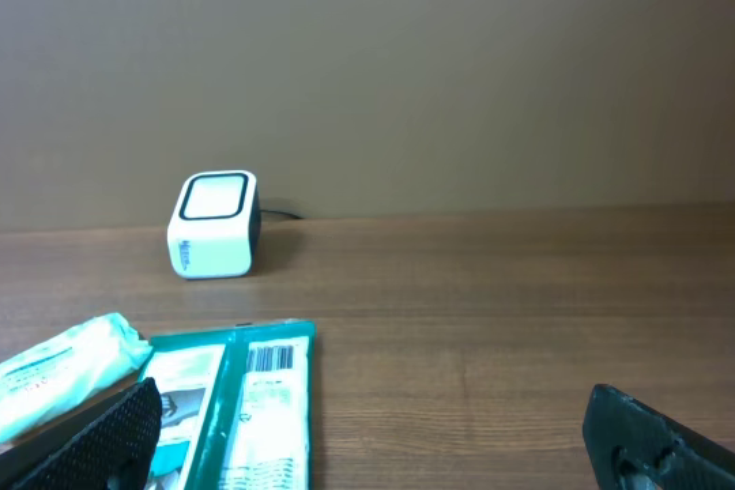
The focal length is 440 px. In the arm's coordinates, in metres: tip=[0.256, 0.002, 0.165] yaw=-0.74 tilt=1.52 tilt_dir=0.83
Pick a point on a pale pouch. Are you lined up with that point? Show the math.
Pale pouch: pixel (55, 374)
Going straight down, the gripper lands: below the image
Gap right in the image: about -0.245 m
Gap up in the image: about 0.175 m
Image right, in the arm's axes = (cos(yaw), sin(yaw)) = (cos(-0.74), sin(-0.74)) = (0.738, -0.674)
Image up, in the arm's axes = (-sin(yaw), cos(yaw)) = (0.674, 0.738)
Move = gap right * image right + gap up * image up = -0.245 * (0.738, -0.674) + 0.175 * (0.674, 0.738) = (-0.063, 0.294) m
Goal = tip + move = (0.256, 0.002) + (-0.063, 0.294) = (0.193, 0.296) m
Length of the move = sqrt((-0.063)^2 + 0.294^2) = 0.301 m
Lined up (within 0.02 m)? 0.301 >= 0.02, so no
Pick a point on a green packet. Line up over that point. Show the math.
Green packet: pixel (230, 373)
Going straight down, the gripper lands: below the image
Gap right in the image: about -0.115 m
Gap up in the image: about 0.181 m
Image right, in the arm's axes = (cos(yaw), sin(yaw)) = (cos(-0.74), sin(-0.74)) = (0.738, -0.674)
Image up, in the arm's axes = (-sin(yaw), cos(yaw)) = (0.674, 0.738)
Move = gap right * image right + gap up * image up = -0.115 * (0.738, -0.674) + 0.181 * (0.674, 0.738) = (0.037, 0.211) m
Goal = tip + move = (0.256, 0.002) + (0.037, 0.211) = (0.293, 0.213) m
Length of the move = sqrt(0.037^2 + 0.211^2) = 0.214 m
Lined up to begin with (within 0.02 m)? 0.214 >= 0.02, so no
